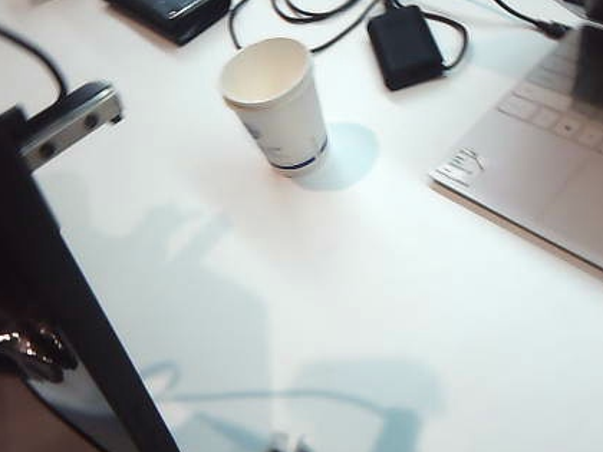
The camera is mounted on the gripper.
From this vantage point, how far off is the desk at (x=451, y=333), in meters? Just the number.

0.413

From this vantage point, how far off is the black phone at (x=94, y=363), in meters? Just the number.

0.166

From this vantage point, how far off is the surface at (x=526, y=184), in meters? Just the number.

0.458

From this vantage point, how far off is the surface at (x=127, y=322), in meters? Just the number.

0.501

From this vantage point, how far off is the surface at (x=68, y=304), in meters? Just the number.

0.153

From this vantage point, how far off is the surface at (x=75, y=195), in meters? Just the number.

0.609

